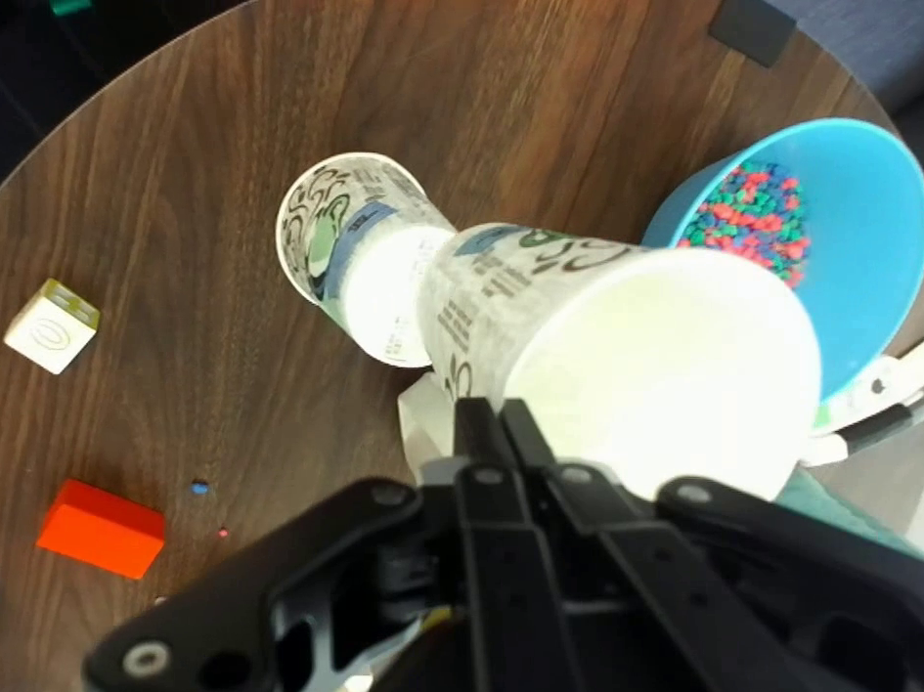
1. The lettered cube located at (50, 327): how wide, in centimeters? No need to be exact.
3 centimeters
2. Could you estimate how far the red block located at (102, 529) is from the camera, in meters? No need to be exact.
0.39 meters
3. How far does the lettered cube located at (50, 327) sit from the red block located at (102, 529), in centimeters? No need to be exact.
12 centimeters
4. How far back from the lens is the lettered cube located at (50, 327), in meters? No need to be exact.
0.35 meters
